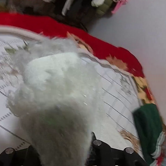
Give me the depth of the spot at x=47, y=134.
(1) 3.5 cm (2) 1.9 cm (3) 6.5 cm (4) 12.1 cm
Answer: (3) 6.5 cm
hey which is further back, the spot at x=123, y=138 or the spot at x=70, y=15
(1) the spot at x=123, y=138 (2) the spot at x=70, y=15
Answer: (2) the spot at x=70, y=15
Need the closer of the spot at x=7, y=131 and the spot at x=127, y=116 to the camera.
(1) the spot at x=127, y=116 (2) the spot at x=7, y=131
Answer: (2) the spot at x=7, y=131
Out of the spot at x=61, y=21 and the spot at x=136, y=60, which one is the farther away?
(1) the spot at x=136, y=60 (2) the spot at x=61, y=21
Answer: (2) the spot at x=61, y=21
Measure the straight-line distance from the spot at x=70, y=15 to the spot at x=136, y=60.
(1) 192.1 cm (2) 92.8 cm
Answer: (2) 92.8 cm
